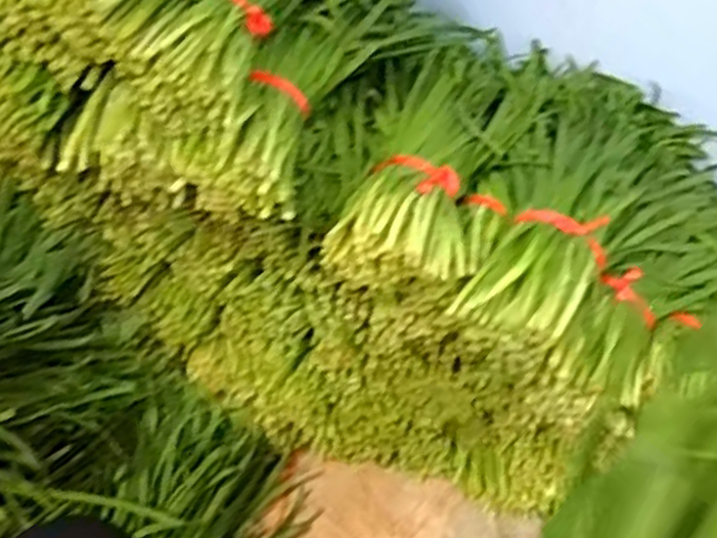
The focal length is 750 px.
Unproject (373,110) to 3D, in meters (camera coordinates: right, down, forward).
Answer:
(0.016, -0.162, 0.766)

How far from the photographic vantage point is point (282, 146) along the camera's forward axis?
64.9 centimetres

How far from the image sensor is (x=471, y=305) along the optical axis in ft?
2.092

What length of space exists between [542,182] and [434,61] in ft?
0.657

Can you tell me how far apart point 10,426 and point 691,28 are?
2.866 feet

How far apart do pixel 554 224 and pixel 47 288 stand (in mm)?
525

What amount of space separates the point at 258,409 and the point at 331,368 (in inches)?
3.94

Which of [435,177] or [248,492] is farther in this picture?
[248,492]

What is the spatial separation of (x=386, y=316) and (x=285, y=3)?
0.319 meters

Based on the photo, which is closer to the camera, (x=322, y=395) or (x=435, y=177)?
(x=435, y=177)

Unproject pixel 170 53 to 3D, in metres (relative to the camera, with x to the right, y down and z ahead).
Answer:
(-0.149, -0.170, 0.592)

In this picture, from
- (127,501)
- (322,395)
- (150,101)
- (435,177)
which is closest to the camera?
(150,101)

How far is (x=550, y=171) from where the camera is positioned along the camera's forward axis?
0.718 metres

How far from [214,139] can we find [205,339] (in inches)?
11.38

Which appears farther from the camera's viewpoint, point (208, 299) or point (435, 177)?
point (208, 299)

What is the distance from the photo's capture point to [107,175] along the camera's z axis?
0.662 m

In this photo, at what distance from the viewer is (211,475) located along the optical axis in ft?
2.696

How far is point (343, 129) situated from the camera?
0.743 metres

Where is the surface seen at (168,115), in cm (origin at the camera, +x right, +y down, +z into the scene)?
(-16.0, -13.0, 62.9)

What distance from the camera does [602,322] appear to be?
681 mm

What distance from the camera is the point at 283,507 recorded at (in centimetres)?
87.9

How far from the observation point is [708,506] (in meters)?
0.320

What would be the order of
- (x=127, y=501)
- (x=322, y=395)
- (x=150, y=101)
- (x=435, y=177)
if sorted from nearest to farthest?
1. (x=150, y=101)
2. (x=435, y=177)
3. (x=127, y=501)
4. (x=322, y=395)
